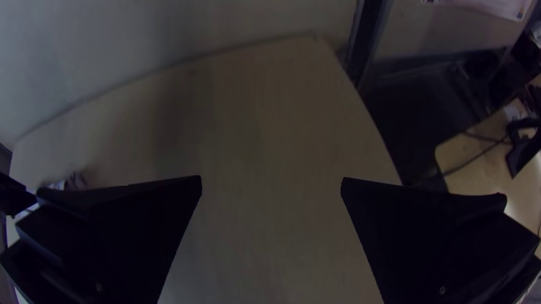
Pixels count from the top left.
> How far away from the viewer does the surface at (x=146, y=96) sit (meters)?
0.434 m
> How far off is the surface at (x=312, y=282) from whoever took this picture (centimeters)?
28.4 cm
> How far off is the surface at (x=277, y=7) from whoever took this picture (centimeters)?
40.4 cm
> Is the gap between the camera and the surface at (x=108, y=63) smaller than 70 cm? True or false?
true
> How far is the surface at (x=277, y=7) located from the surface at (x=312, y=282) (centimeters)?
51.9 cm
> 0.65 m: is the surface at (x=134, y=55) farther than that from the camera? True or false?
false
